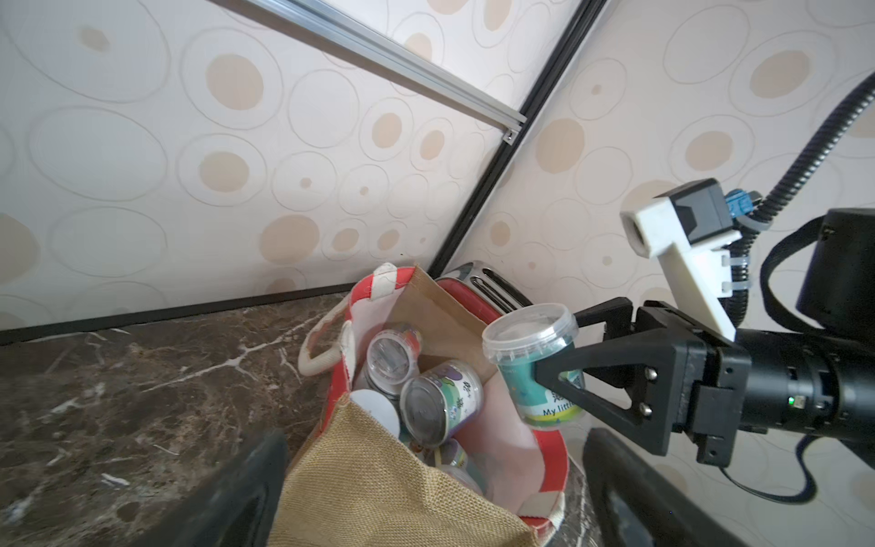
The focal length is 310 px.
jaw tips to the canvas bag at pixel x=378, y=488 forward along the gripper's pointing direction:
8.1 cm
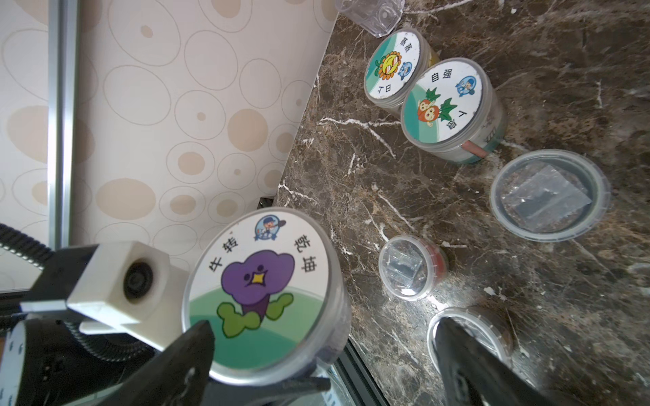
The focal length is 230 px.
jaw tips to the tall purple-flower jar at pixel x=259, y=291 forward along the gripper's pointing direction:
3.2 cm
